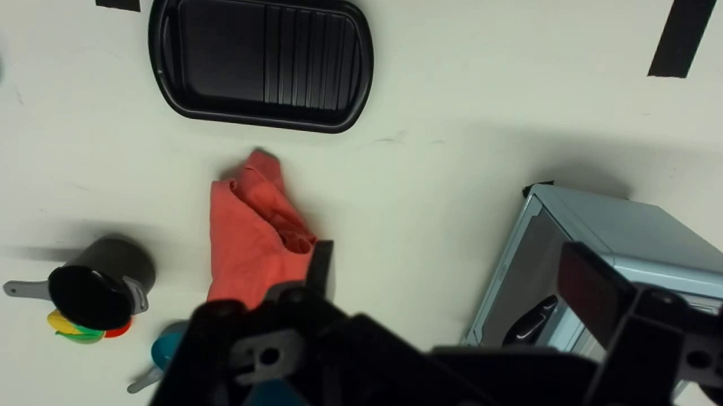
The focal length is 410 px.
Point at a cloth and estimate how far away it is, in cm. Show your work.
Position in the image: (262, 237)
Endpoints: (210, 228), (309, 231)
Span in pixels = sqrt((309 - 210)^2 + (231 - 228)^2) = 99 px
True span: about 13.3 cm
Distance from the camera = focal length * true span / span in pixels = 410 * 13.3 / 99 = 55.1 cm
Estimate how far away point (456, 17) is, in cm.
48.5
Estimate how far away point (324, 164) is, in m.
0.57
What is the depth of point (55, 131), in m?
0.55
